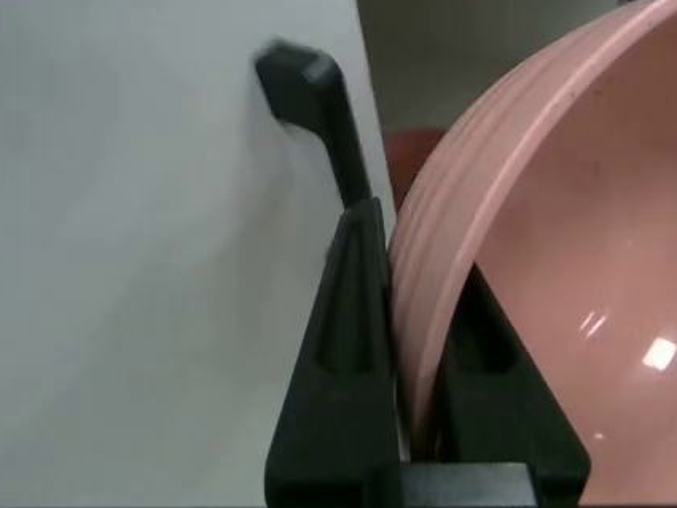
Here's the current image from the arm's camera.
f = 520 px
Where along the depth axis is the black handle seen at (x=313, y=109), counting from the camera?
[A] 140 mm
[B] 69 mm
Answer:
A
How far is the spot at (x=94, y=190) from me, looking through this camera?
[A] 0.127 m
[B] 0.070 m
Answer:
A
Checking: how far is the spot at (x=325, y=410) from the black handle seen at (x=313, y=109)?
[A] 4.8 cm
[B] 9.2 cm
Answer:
B
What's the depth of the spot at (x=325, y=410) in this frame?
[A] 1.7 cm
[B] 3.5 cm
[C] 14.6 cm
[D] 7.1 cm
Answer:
D
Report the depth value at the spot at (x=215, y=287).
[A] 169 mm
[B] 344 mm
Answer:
A
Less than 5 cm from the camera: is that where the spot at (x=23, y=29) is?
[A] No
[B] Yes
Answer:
A
